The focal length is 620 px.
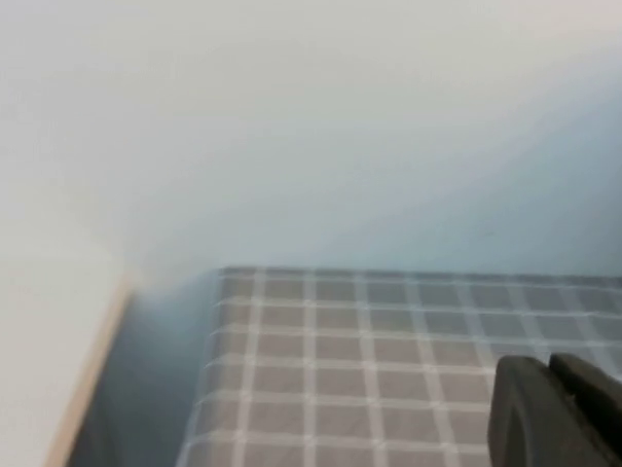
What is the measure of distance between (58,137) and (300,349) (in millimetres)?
301

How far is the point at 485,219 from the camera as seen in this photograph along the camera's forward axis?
63.5 cm

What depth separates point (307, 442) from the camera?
0.47 metres

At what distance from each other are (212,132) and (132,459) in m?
0.49

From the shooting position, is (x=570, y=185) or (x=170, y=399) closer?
(x=570, y=185)

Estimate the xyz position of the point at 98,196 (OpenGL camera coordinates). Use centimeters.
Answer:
(-21.2, 3.6, -61.9)

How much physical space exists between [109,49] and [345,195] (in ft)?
0.83

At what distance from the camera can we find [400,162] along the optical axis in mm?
596

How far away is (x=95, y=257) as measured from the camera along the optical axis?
0.66 meters

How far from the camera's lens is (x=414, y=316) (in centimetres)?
60.9

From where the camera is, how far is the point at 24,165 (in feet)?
1.97

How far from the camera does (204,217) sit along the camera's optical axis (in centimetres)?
63.1

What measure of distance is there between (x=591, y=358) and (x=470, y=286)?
0.448ft

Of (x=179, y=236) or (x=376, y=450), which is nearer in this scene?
(x=376, y=450)

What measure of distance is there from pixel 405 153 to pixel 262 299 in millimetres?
202

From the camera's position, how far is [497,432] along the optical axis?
111 mm

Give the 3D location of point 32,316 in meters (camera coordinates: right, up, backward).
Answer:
(-0.272, -0.081, -0.605)

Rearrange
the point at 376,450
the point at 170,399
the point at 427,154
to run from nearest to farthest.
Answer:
the point at 376,450 → the point at 427,154 → the point at 170,399

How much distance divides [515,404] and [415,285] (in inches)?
22.19

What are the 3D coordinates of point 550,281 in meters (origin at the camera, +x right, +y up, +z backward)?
(0.255, -0.051, -0.669)

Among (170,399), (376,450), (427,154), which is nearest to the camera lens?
(376,450)

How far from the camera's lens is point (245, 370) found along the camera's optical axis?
53.3 centimetres
